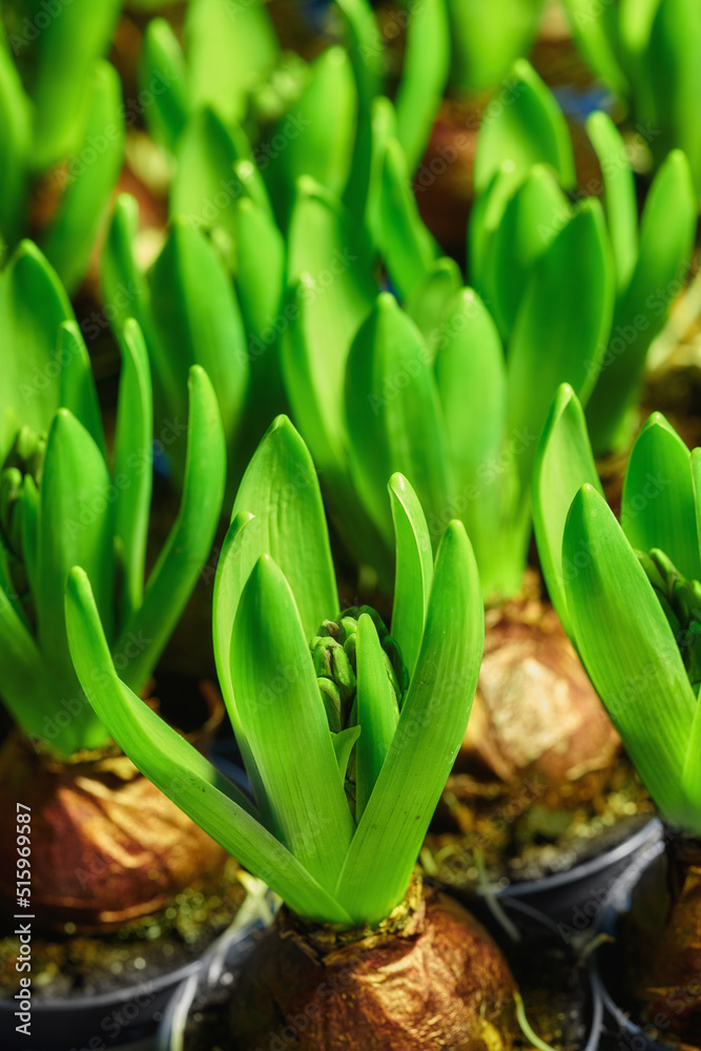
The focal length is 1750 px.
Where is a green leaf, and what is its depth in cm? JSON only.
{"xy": [421, 739], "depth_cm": 33.2}
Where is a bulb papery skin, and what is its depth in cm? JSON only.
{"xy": [536, 703], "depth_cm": 42.4}
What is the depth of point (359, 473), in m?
0.414
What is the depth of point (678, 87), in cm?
47.9
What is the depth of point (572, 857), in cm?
42.2
